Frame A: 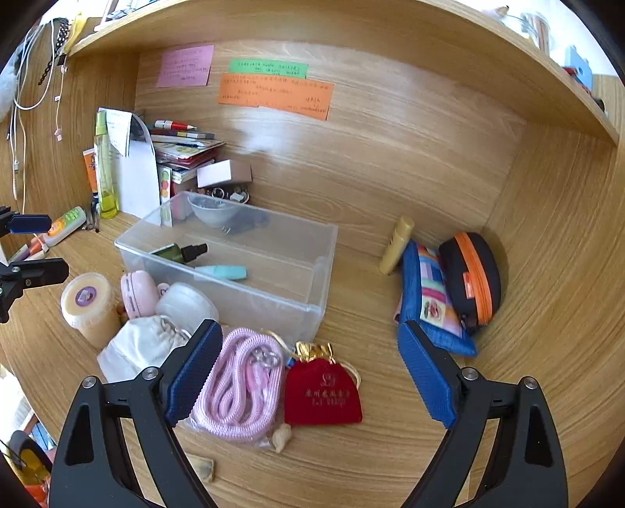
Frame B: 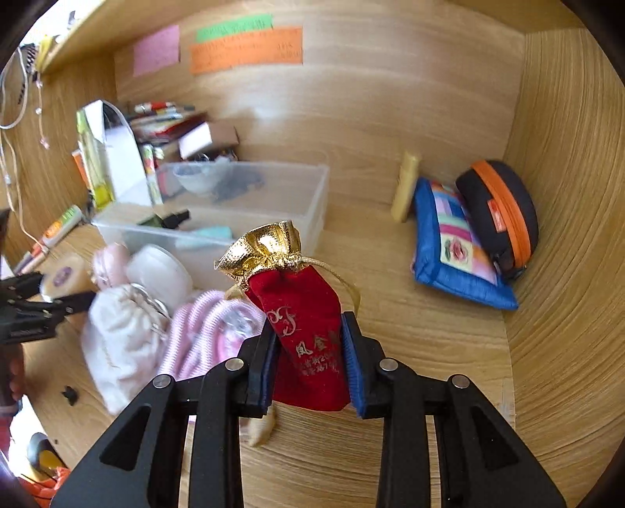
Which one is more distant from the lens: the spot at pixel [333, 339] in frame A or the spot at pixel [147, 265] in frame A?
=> The spot at pixel [333, 339] in frame A.
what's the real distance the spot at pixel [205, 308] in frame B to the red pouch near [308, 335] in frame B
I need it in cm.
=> 12.3 cm.
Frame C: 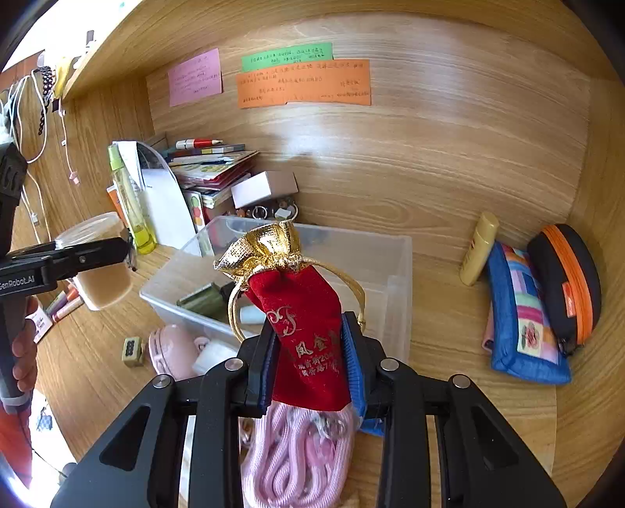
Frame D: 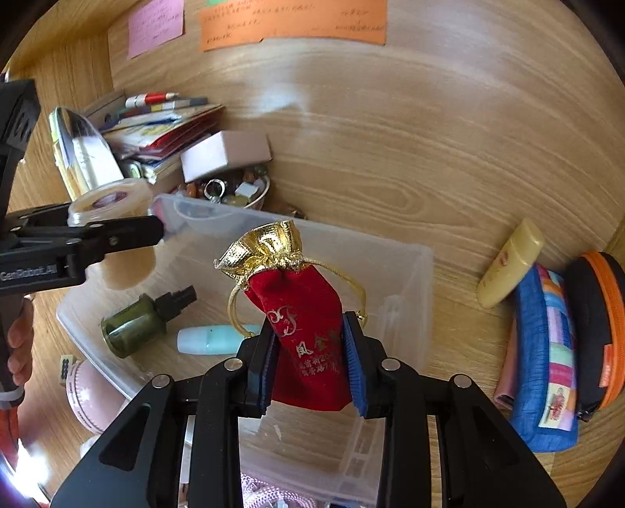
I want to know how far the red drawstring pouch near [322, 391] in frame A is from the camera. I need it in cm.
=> 20.1 cm.
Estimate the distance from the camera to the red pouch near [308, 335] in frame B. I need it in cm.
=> 9.4 cm.
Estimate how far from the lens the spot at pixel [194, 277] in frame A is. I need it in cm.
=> 21.6 cm.
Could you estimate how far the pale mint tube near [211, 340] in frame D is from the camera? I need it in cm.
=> 16.8 cm.
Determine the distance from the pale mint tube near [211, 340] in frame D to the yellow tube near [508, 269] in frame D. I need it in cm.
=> 26.6 cm.
